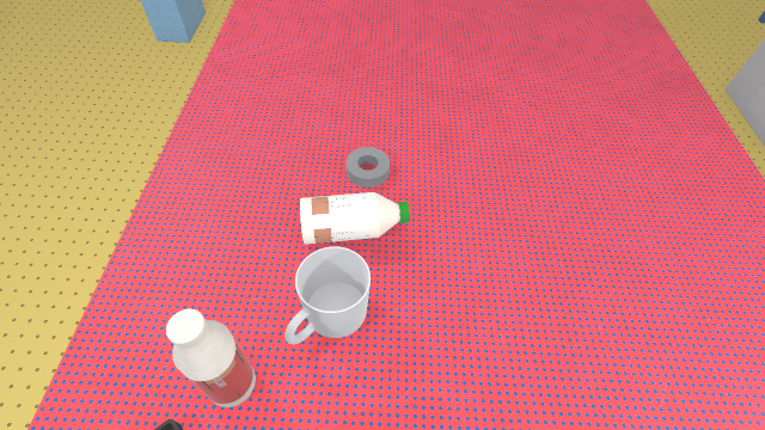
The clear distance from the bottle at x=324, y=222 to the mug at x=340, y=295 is 4.8 cm.
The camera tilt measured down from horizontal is 53°.
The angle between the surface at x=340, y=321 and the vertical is 3°.
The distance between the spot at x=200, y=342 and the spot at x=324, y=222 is 23.0 cm.
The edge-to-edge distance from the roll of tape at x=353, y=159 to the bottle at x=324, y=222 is 4.7 cm.
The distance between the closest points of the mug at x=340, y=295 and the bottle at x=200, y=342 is 4.4 cm.
